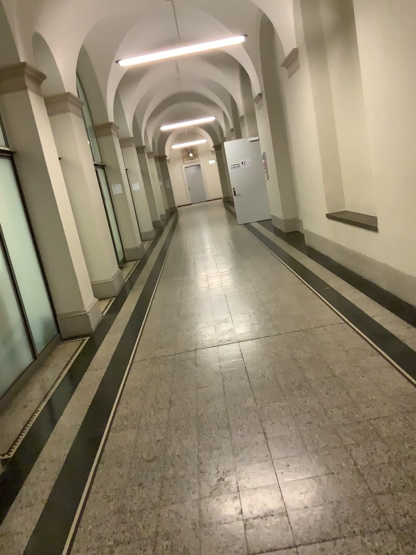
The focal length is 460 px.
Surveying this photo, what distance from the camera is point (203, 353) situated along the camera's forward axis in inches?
162

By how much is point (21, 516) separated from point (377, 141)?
13.3 feet

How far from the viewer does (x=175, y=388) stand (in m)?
3.54

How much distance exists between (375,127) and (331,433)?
2.96 metres

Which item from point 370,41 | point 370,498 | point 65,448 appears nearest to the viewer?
point 370,498

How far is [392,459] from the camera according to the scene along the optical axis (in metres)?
2.27

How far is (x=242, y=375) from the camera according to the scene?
3537 millimetres

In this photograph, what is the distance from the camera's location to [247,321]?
474cm

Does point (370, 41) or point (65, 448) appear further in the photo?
point (370, 41)

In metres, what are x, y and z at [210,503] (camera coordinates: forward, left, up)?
(2.22, -0.02, -1.12)

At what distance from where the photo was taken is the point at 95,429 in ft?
10.3

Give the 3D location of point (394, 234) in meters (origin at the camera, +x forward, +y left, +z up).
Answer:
(4.57, -1.86, 0.37)

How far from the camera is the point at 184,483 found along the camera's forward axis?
240 centimetres

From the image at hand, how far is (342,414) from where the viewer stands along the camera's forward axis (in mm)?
2744

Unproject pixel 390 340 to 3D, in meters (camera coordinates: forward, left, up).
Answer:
(3.64, -1.45, -0.55)

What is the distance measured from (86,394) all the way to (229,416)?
4.46 feet

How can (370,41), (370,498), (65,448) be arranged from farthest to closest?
1. (370,41)
2. (65,448)
3. (370,498)

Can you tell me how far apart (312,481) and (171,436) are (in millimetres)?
986

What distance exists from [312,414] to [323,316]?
1791 millimetres

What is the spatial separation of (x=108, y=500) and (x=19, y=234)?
125 inches

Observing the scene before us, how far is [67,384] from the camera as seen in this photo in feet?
13.3
